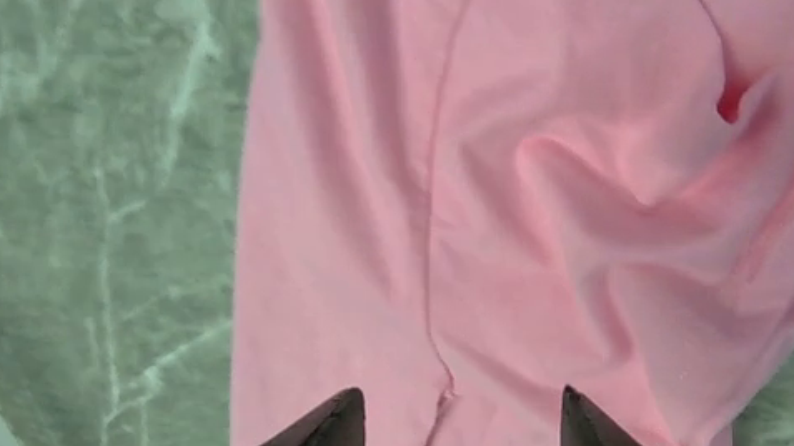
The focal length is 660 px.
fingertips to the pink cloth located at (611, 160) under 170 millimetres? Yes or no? yes
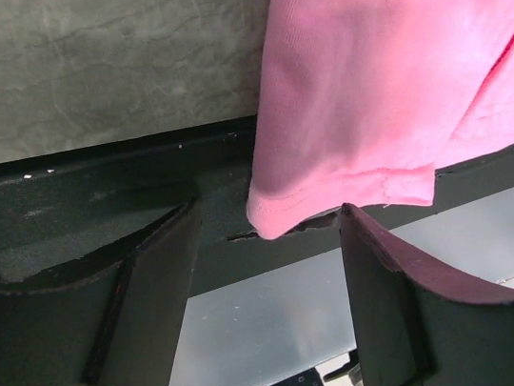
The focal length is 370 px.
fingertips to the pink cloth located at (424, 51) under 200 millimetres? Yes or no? yes
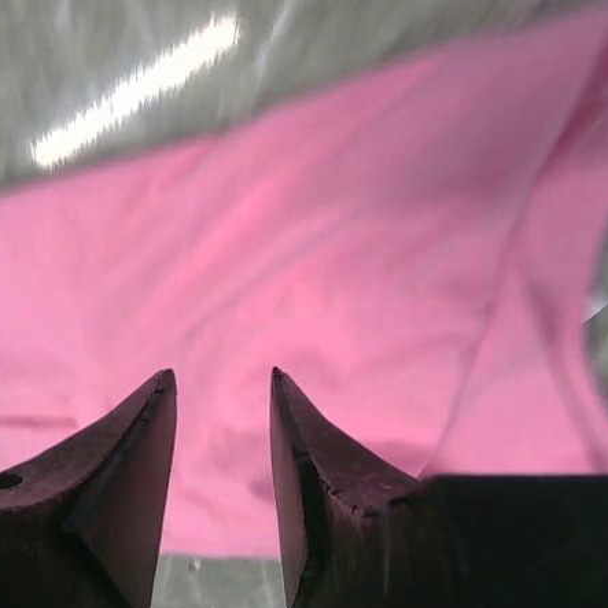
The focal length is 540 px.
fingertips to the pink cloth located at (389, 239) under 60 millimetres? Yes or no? no
